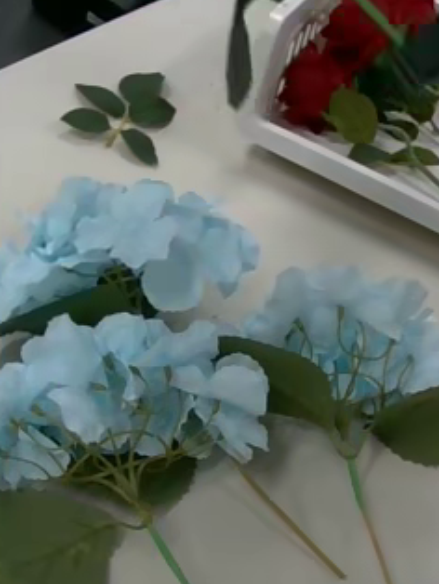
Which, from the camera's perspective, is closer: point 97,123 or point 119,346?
point 119,346

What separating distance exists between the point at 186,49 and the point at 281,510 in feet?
1.798

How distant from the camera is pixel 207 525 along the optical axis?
1.354 feet

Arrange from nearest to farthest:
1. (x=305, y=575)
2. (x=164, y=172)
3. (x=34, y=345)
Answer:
(x=34, y=345) → (x=305, y=575) → (x=164, y=172)

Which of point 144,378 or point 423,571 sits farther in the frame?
point 423,571

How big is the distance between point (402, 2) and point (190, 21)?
257mm

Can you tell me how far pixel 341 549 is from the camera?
0.425m

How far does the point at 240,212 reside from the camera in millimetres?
626

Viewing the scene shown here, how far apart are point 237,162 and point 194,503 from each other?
0.355 m

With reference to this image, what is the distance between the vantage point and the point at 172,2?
0.876m

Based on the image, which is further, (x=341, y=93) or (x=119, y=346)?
(x=341, y=93)

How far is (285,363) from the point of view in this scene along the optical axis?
419mm

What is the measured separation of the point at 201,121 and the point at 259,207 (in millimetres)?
126

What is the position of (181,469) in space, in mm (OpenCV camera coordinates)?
(-23, 105, 428)

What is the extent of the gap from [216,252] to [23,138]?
10.32 inches

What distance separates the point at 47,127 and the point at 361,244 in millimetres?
291

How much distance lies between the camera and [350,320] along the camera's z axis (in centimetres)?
45.1

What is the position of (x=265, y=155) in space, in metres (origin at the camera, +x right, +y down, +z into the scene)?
(0.043, -0.129, 0.698)

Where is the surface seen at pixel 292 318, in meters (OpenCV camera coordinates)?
(0.045, 0.017, 0.451)

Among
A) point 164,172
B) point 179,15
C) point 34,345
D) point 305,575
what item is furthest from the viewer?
point 179,15

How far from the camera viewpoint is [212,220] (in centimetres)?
44.7

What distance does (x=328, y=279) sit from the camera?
1.456 ft

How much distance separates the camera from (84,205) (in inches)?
17.46
